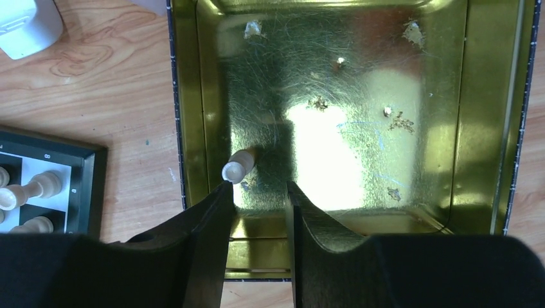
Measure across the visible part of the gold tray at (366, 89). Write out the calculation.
Physical span ≈ 17.5 cm
Edge pixels: (181, 139), (517, 139)
Span in pixels = 517 - 181 = 336 px
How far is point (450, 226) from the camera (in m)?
0.19
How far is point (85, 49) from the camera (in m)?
0.18
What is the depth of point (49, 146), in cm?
17.9
